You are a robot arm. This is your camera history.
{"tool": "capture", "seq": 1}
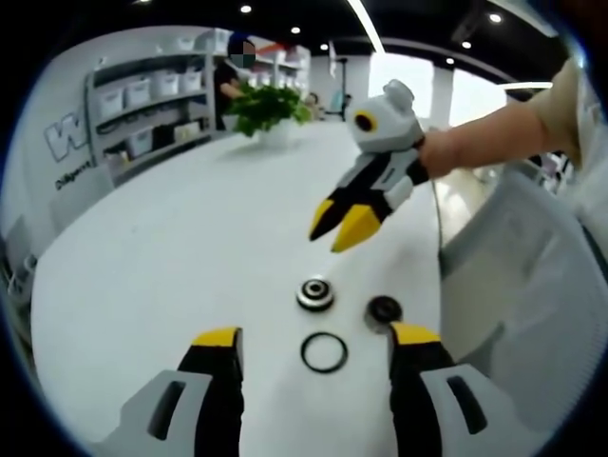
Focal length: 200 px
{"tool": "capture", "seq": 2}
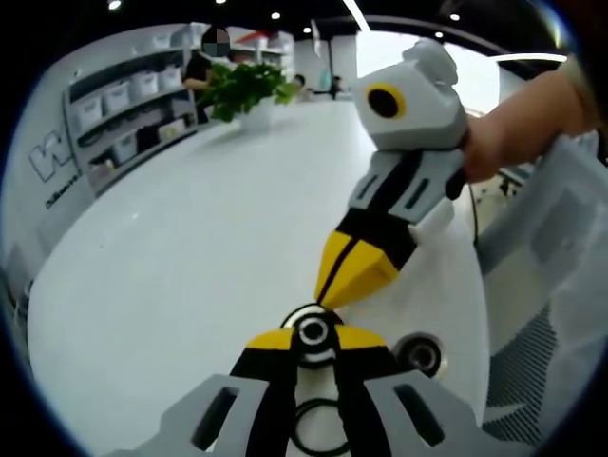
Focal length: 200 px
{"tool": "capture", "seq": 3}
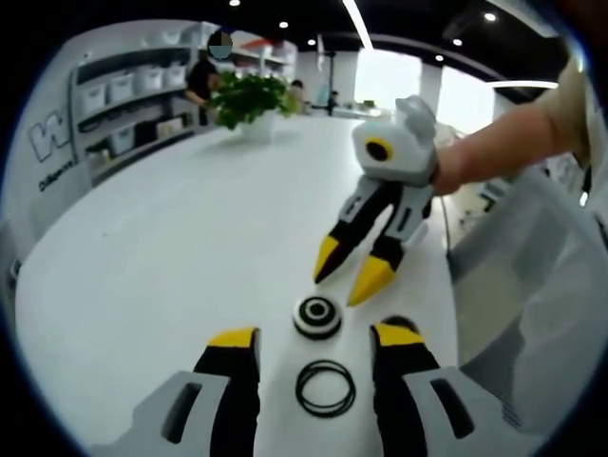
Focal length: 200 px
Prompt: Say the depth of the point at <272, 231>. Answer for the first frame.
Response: 33.5 centimetres.

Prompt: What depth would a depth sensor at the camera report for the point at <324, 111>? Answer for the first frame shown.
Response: 185.4 centimetres.

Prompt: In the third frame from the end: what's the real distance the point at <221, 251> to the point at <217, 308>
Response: 10.5 centimetres.

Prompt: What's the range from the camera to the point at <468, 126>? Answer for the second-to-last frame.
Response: 10.1 centimetres.

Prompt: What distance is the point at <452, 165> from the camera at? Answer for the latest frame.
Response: 18.5 centimetres.

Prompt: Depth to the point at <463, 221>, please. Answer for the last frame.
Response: 168.9 centimetres.

